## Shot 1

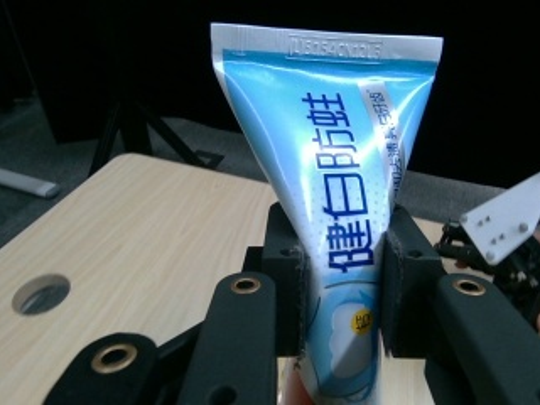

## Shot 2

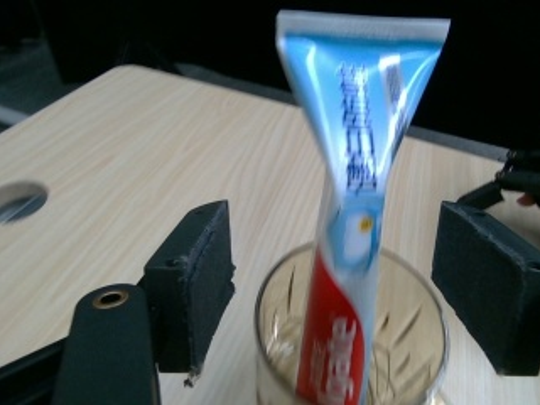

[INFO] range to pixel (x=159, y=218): 12.1 in
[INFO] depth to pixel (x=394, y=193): 13.5 in
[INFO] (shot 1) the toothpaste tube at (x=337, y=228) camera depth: 3.3 in
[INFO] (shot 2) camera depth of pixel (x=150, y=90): 17.7 in
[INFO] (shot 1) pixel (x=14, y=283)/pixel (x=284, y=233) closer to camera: pixel (x=284, y=233)
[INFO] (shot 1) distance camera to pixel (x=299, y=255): 3.0 in
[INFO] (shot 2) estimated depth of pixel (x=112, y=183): 13.2 in
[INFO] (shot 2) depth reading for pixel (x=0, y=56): 75.2 in
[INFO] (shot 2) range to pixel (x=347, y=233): 4.2 in
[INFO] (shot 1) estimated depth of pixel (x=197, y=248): 16.9 in
